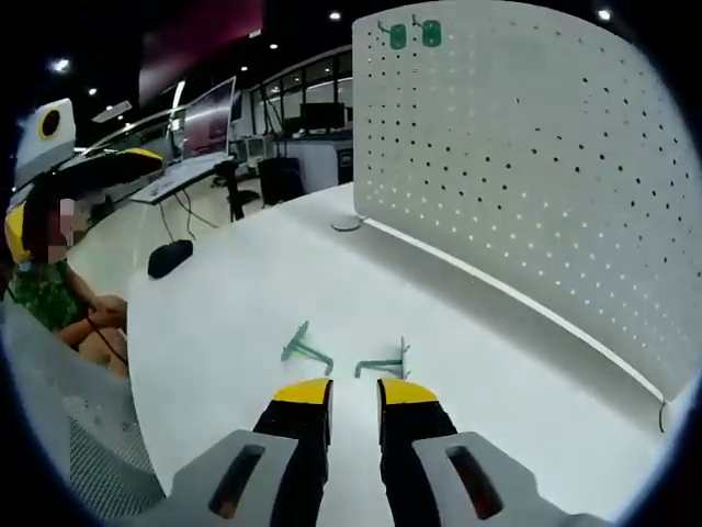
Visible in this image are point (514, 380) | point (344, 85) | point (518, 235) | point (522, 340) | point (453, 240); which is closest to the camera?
point (514, 380)

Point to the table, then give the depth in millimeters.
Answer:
(231, 306), 244 millimeters

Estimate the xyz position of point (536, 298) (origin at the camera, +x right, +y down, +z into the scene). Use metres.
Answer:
(0.228, 0.033, 0.223)

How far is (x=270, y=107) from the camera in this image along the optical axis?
4.348 metres

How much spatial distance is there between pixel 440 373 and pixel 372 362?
6.1cm

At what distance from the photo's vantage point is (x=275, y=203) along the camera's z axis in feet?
8.010

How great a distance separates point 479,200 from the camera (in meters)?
0.239

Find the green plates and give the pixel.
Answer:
(432, 34)

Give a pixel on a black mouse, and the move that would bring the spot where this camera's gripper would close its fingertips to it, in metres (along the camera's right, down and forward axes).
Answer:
(170, 256), offset (-0.321, -0.081, 0.172)

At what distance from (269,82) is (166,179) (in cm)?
597.8

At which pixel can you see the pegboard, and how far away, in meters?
(527, 176), 0.179 meters

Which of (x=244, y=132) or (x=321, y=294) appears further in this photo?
(x=244, y=132)

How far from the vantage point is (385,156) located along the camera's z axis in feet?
1.013

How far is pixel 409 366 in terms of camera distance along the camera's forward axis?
187 millimetres

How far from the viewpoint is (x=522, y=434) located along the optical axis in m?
0.117

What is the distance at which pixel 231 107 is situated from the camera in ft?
1.418

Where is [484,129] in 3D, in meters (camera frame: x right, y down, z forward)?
(0.142, -0.156, 0.189)

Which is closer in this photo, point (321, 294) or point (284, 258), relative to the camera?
point (321, 294)

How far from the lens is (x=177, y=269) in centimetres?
30.3

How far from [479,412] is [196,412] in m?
0.240

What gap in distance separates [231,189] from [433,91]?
69.9 cm
